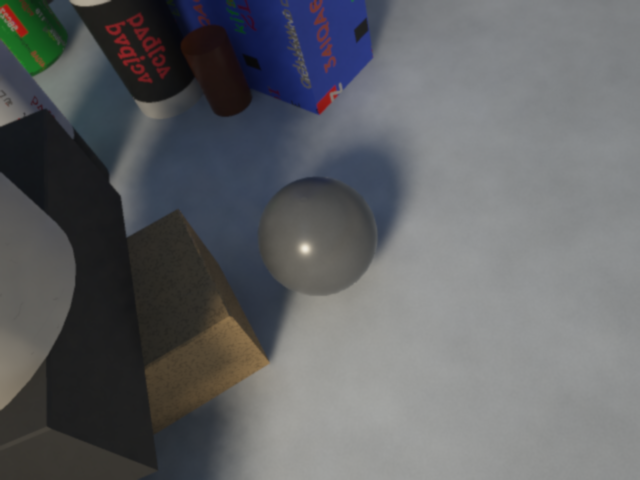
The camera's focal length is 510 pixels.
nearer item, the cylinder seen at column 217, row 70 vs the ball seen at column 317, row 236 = ball
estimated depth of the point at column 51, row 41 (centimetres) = 42.4
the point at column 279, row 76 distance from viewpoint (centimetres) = 32.5
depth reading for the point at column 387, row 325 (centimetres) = 24.2
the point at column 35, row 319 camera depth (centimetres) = 13.3
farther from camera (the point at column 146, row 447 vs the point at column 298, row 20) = point at column 298, row 20
